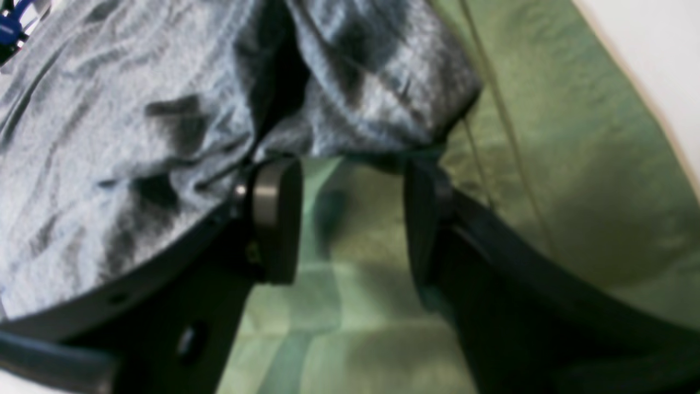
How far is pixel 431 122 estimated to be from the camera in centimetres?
11.2

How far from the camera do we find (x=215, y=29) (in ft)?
0.628

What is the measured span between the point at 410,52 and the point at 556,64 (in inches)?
2.09

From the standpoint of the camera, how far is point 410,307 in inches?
4.08

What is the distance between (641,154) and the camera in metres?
0.089

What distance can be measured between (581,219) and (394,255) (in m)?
0.059

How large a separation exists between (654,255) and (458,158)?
62mm

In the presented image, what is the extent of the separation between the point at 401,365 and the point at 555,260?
0.060 m

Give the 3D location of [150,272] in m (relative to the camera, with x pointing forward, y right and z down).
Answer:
(0.062, -0.042, 0.016)

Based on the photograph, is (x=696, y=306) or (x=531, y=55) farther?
(x=531, y=55)

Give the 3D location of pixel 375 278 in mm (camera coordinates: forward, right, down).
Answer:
(111, 9, 30)

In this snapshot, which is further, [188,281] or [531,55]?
[531,55]

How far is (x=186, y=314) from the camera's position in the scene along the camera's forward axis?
6.5 cm

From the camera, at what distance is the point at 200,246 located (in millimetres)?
71

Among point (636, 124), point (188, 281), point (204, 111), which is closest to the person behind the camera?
point (188, 281)

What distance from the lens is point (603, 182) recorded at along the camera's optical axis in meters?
0.091

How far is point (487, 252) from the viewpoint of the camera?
66 mm
